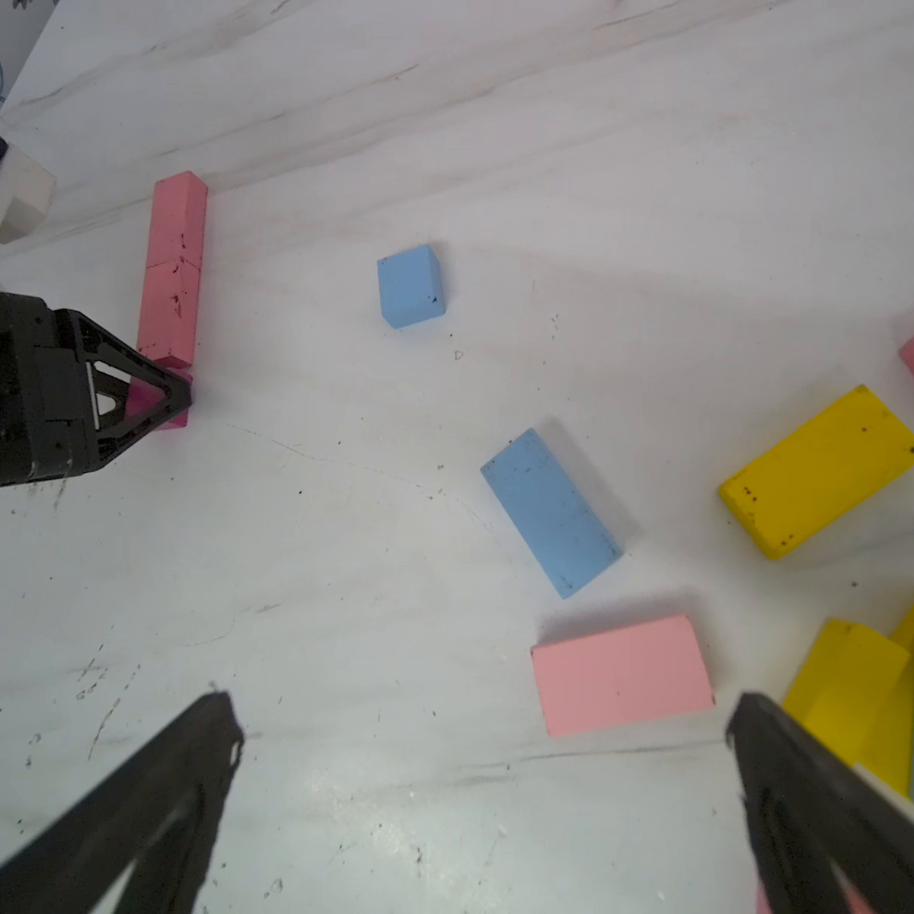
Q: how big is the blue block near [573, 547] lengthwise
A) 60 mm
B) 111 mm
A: A
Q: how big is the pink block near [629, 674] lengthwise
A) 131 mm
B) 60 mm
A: B
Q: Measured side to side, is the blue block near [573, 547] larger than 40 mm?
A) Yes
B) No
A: B
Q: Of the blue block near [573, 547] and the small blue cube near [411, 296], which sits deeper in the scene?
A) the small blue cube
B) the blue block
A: A
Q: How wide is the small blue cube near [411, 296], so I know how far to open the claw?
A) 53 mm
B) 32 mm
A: B
